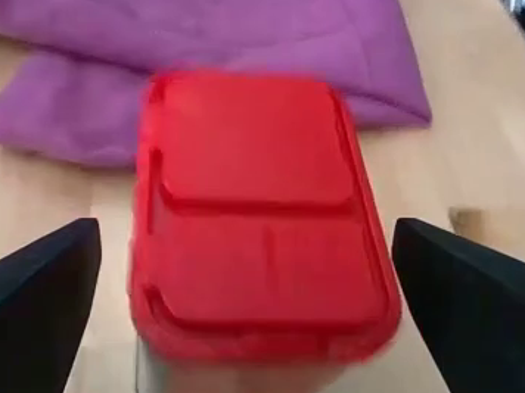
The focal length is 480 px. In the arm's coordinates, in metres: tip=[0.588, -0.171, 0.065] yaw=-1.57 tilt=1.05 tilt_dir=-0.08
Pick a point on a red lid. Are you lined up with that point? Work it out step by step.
Red lid: at (263, 284)
Going straight down, the gripper lands at: (244, 246)
Gap right in the picture ≈ -0.002 m
Gap up in the picture ≈ -0.020 m
Picture right, in the arm's axes = (cos(yaw), sin(yaw)) = (cos(-1.57), sin(-1.57)) = (0.001, -1.000)
Picture up, in the arm's axes = (-sin(yaw), cos(yaw)) = (1.000, 0.001)
Move = gap right × picture right + gap up × picture up = -0.002 × (0.001, -1.000) + (-0.020) × (1.000, 0.001) = (-0.020, 0.002) m
New position = tip + move = (0.588, -0.171) + (-0.020, 0.002) = (0.568, -0.169) m
Distance to move = √((-0.020)² + 0.002²) = 0.02010 m
Lined up (within 0.02 m)? 0.02010 ≥ 0.02, so no
